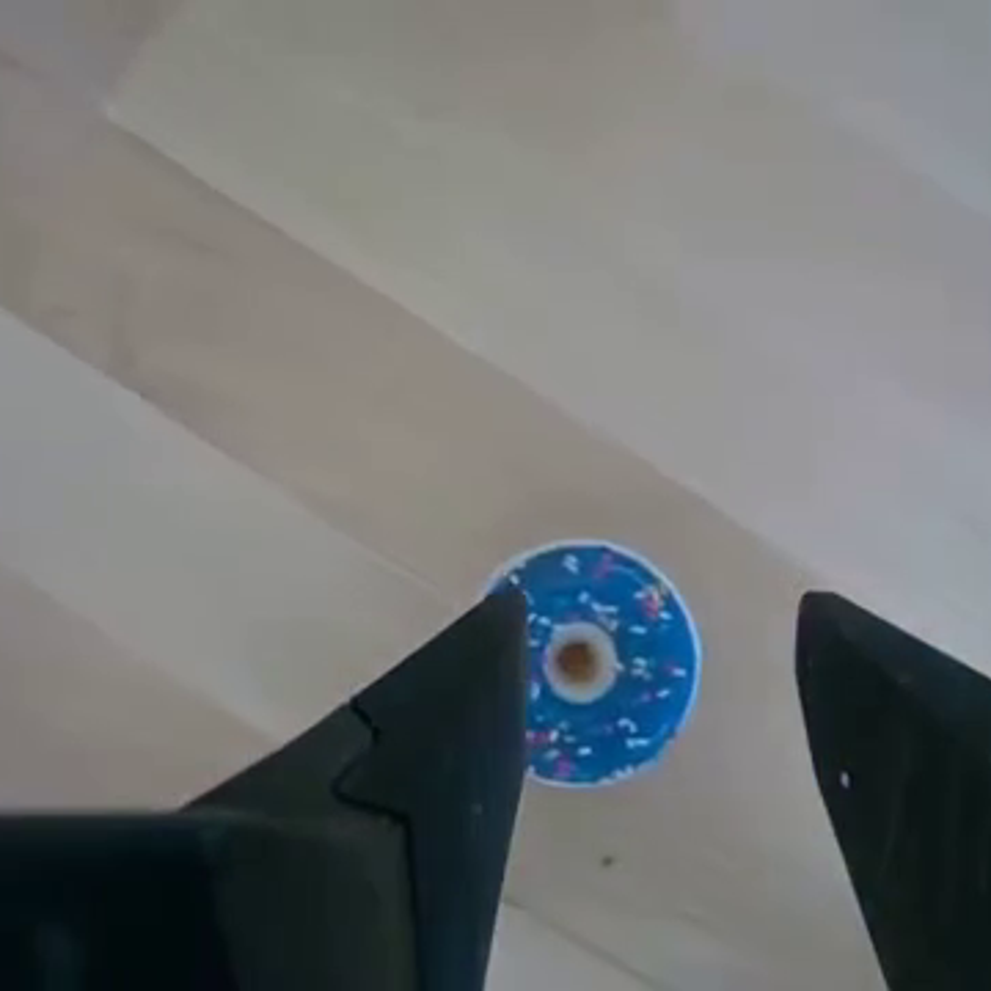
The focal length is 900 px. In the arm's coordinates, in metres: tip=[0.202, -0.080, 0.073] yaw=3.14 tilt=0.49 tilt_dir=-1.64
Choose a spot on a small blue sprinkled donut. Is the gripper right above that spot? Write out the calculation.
Small blue sprinkled donut: at (593, 662)
Going straight down, the gripper lands at: (631, 628)
Gap right in the picture ~ -0.007 m
Gap up in the picture ~ -0.007 m
Picture right, in the arm's axes = (cos(yaw), sin(yaw)) = (cos(3.14), sin(3.14)) = (-1.000, 0.002)
Picture up, in the arm's axes = (-sin(yaw), cos(yaw)) = (-0.002, -1.000)
Move = gap right * picture right + gap up * picture up = -0.007 * (-1.000, 0.002) + (-0.007) * (-0.002, -1.000) = (0.007, 0.007) m
Target = tip + move = (0.202, -0.080) + (0.007, 0.007) = (0.209, -0.073) m
Distance to move = sqrt(0.007**2 + 0.007**2) = 0.010 m
Lined up (within 0.02 m)? 0.010 < 0.02, so yes
